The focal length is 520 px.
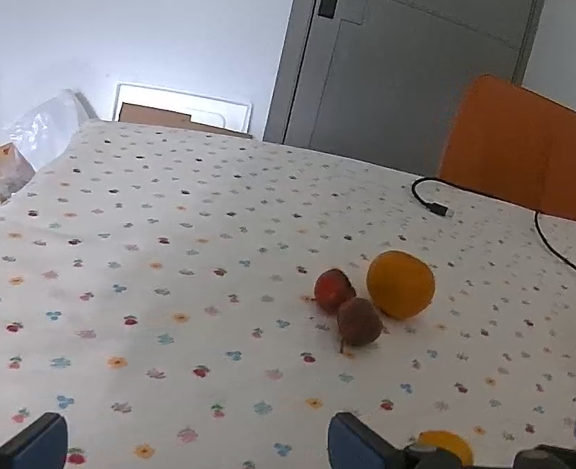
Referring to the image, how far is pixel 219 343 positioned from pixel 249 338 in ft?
0.057

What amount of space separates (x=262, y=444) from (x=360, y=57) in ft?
5.443

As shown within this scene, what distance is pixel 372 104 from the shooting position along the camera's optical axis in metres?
1.753

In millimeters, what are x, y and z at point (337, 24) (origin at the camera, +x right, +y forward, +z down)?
(182, 1630, -698)

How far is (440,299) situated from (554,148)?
0.663 metres

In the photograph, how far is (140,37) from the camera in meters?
1.592

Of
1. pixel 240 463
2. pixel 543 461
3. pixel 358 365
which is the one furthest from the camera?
pixel 358 365

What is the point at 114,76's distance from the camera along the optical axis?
5.369 ft

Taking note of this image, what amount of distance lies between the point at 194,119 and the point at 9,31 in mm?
729

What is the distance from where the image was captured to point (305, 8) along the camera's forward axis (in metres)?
1.594

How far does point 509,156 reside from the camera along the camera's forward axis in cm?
80.9

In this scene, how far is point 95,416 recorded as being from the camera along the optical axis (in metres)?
0.180

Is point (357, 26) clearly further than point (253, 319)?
Yes

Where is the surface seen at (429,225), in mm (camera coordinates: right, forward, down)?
(132, 470, -10)

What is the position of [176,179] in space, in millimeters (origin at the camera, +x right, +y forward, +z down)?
(-90, 420, -46)

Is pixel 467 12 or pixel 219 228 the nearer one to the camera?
pixel 219 228

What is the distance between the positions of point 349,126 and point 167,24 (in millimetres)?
705

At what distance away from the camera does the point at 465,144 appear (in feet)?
2.507

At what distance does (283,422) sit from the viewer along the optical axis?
207mm

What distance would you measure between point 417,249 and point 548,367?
0.146 meters

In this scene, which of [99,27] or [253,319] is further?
[99,27]

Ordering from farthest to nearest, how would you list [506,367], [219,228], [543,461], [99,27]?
[99,27]
[219,228]
[506,367]
[543,461]

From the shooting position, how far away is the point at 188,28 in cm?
159.9
